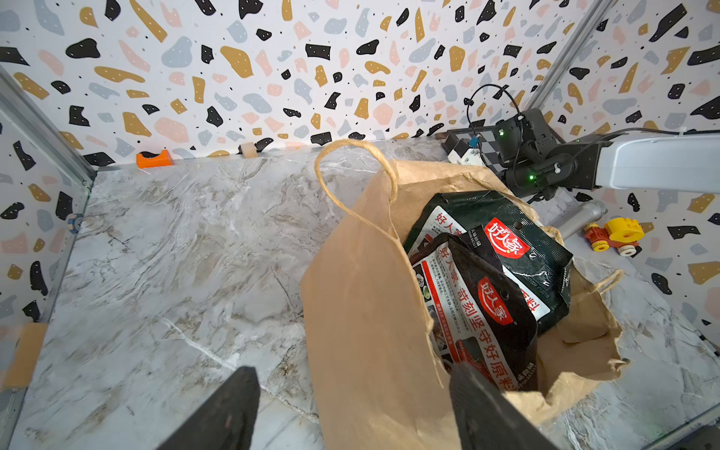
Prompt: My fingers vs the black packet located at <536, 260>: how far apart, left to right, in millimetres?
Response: 193 right

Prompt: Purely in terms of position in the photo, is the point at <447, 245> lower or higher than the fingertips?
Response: higher

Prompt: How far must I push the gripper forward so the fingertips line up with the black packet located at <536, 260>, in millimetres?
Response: 166

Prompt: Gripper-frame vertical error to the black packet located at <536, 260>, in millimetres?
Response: 57 down

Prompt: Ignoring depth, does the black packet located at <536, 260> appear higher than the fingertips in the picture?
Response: yes

